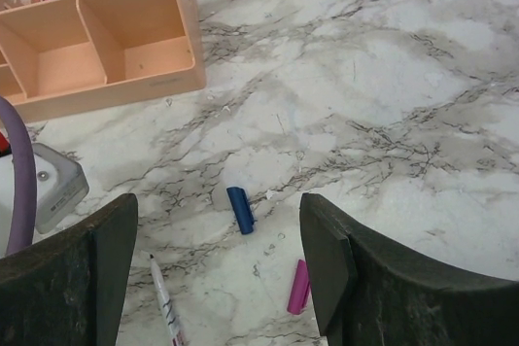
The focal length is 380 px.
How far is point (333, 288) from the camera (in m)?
0.102
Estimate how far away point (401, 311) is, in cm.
6.2
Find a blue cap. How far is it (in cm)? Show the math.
Location: (237, 195)
Edges: (234, 186), (249, 232)
Apparent span = sqrt((249 - 234)^2 + (232 - 186)^2) = 48 px
Physical span ≈ 4.1 cm
Depth = focal length * physical span / apparent span = 380 * 4.1 / 48 = 32.5 cm
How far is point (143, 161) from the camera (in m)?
0.360
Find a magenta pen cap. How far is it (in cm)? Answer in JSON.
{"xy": [299, 293], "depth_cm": 30.2}
